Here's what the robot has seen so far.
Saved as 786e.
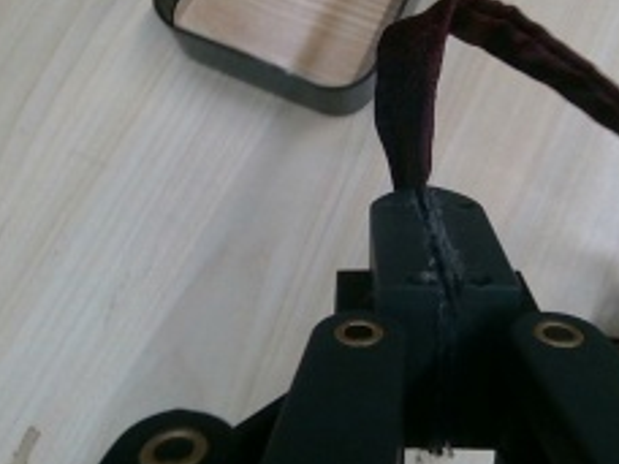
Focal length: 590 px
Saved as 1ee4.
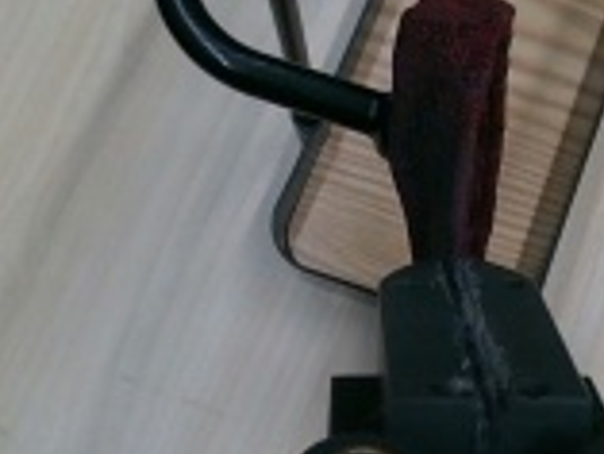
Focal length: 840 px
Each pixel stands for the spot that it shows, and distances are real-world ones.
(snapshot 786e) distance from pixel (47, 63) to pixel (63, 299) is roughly 10.8 cm
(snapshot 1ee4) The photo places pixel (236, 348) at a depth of 32.4 cm.
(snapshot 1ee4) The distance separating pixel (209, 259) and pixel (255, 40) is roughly 9.6 cm.
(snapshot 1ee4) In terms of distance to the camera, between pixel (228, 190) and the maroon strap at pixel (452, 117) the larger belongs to pixel (228, 190).
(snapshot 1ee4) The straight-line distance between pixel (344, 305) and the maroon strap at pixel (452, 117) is 21.5 cm.
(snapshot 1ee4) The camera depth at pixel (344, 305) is 32.2 cm.
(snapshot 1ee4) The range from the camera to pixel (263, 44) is 35.7 cm.
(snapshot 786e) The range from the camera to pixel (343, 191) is 25.1 cm.
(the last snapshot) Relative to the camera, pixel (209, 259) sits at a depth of 33.5 cm.
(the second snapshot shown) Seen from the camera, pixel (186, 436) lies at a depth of 31.8 cm.
